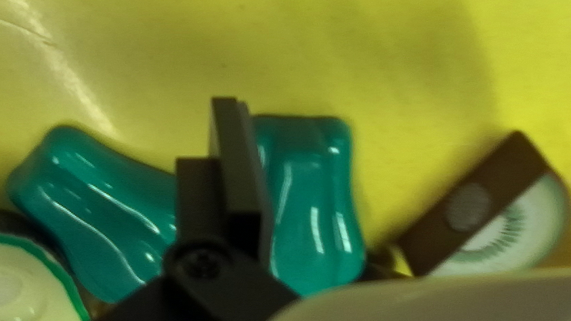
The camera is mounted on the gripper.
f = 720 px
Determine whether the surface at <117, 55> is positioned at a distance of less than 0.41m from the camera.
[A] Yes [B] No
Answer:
A
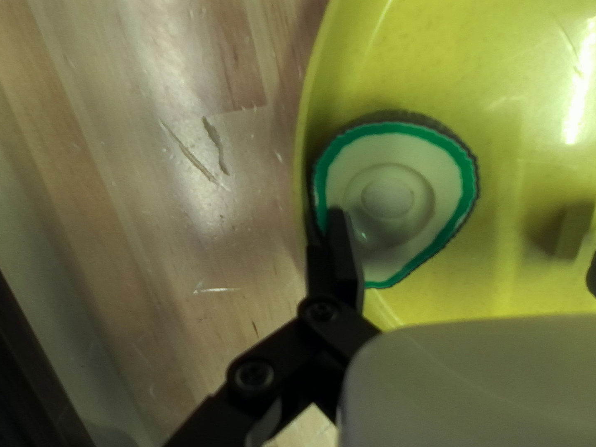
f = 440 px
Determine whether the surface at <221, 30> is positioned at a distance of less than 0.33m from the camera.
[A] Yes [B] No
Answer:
A
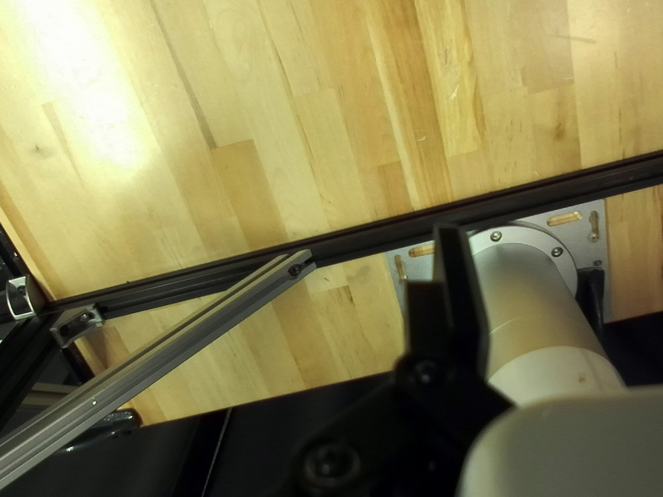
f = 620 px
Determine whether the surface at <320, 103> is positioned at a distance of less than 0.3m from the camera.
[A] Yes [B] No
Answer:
B
